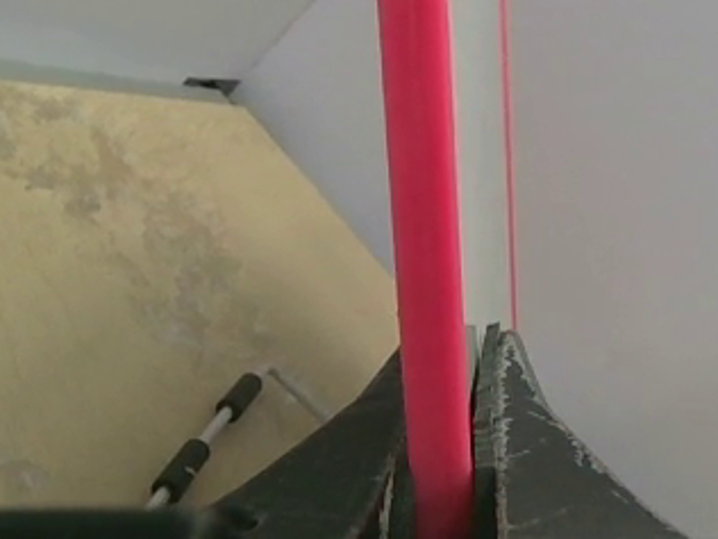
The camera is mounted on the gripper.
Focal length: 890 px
[INFO] the spot at (523, 269) distance from lens: 59.9 cm
[INFO] distance from the spot at (535, 155) to the spot at (357, 276): 14.7 cm
[INFO] the spot at (185, 105) depth value: 55.0 cm
[INFO] the spot at (357, 276) camera range: 55.5 cm
